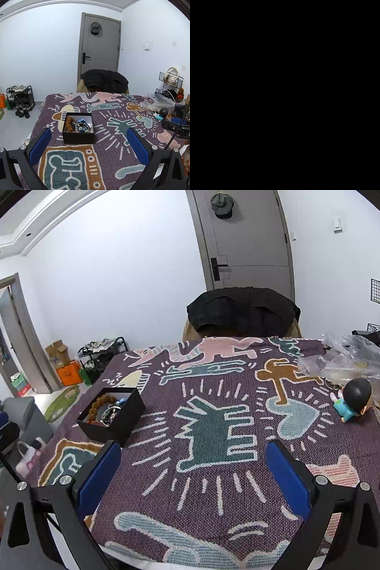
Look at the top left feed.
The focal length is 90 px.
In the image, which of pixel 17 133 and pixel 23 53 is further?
pixel 23 53

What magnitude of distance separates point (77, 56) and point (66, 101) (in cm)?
135.3

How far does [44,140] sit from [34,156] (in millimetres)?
26

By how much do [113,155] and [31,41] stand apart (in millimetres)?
2060

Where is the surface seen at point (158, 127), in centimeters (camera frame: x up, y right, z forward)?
(-16.4, 35.0, 37.7)

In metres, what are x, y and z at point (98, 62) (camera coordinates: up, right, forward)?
(0.676, 0.090, 1.789)

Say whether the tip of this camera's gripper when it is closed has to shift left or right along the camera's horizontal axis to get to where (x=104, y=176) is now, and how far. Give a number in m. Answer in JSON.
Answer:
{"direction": "right", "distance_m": 0.041}

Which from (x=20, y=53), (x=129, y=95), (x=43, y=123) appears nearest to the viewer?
(x=43, y=123)

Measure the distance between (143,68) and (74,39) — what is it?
4.372ft

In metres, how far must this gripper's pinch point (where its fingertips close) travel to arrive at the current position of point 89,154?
0.176

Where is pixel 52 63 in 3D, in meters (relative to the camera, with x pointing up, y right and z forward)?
(0.623, -0.814, 1.540)

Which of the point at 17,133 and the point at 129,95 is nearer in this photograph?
the point at 129,95

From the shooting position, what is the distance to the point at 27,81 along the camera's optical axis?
58.32 inches

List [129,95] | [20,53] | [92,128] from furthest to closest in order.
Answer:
[20,53] → [129,95] → [92,128]

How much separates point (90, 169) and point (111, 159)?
7.6 cm

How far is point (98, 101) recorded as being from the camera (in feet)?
1.971

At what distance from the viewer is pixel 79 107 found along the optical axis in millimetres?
501

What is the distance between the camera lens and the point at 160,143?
0.277 m

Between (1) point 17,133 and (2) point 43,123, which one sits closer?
(2) point 43,123

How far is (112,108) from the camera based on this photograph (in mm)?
526

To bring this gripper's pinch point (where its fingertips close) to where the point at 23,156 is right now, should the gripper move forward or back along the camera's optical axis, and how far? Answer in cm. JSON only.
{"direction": "back", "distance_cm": 8.4}

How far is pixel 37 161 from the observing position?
0.178 ft

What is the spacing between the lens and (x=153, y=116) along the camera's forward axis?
48.0 cm

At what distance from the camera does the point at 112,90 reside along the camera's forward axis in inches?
32.95

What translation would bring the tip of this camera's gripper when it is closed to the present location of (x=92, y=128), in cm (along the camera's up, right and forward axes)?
(-7.4, 0.1, 17.2)

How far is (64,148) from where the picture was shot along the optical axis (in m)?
0.243

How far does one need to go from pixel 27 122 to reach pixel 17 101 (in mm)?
550
